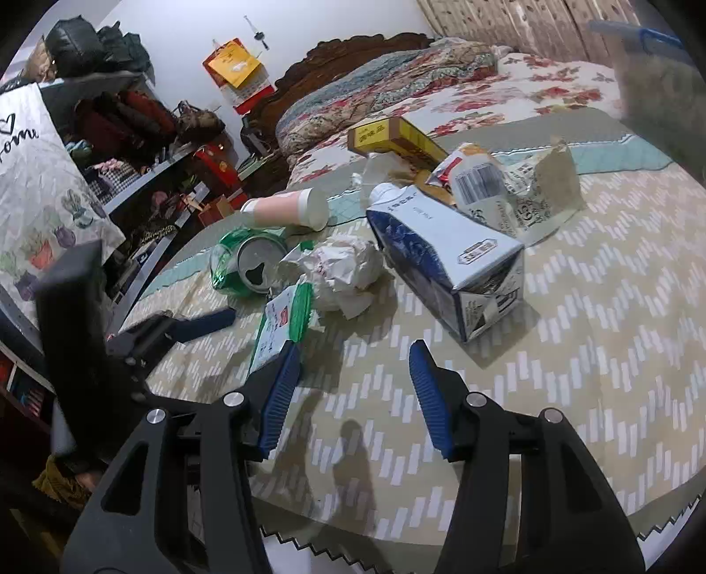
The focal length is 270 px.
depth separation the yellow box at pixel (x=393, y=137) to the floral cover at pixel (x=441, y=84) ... 0.86 meters
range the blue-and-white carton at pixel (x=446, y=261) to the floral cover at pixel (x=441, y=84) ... 1.44 meters
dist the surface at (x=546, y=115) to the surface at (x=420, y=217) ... 0.42 meters
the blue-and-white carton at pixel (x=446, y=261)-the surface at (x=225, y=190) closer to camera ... the blue-and-white carton at pixel (x=446, y=261)
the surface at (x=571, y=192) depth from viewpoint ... 0.16 meters
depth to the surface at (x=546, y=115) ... 0.31 meters
